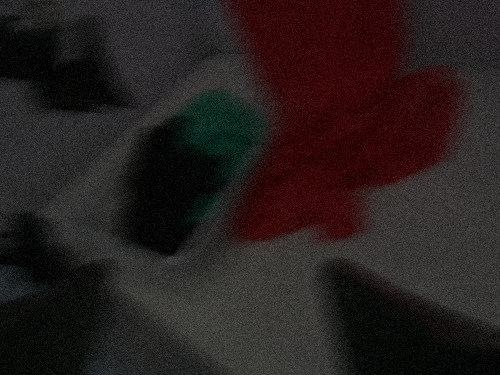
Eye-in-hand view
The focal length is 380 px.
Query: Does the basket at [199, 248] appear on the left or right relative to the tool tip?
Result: left
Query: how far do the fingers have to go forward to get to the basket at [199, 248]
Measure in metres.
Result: 0.235
